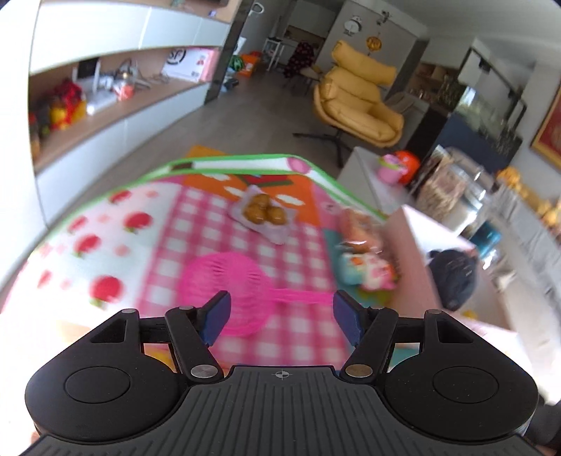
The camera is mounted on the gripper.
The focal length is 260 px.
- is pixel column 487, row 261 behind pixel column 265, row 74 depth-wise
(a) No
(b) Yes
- a
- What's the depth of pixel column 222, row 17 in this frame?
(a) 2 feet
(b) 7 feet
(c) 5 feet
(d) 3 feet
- c
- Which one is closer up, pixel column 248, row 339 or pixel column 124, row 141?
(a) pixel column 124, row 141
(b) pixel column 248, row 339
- b
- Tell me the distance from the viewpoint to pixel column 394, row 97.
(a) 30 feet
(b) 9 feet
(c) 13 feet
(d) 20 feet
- c
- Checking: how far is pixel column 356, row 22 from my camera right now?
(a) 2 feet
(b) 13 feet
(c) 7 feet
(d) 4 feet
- b
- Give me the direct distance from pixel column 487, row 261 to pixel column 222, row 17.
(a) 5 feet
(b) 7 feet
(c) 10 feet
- b
